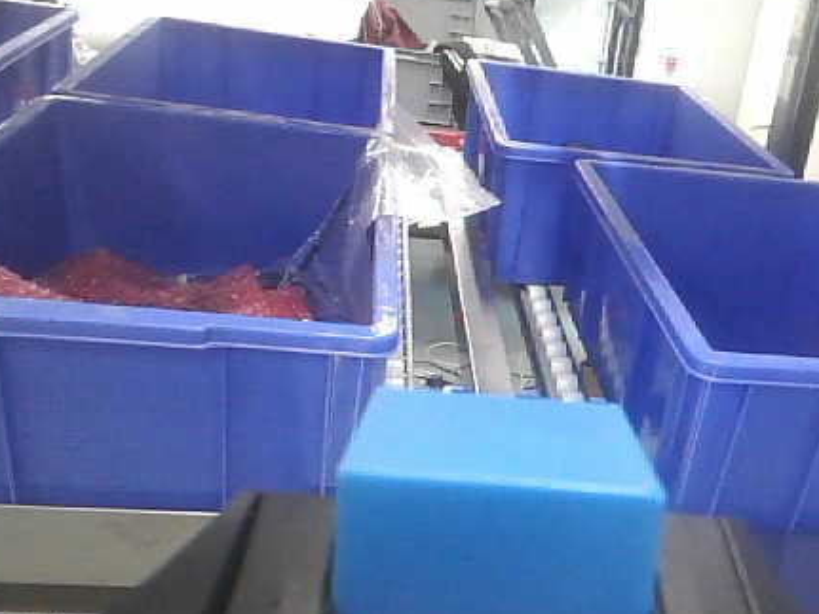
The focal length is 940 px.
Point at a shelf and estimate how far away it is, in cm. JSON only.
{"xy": [16, 550], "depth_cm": 61.4}
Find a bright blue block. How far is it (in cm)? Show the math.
Pixel: (495, 584)
Opposite edges: (335, 566), (653, 595)
Apparent size = sqrt((653 - 335)**2 + (595 - 566)**2) = 319 px
True size ~ 3.2 cm
Depth = focal length * true size / apparent size = 940 * 3.2 / 319 = 9.4 cm
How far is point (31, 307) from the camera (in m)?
0.571
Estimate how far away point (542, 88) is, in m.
1.513
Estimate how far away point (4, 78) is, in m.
1.131
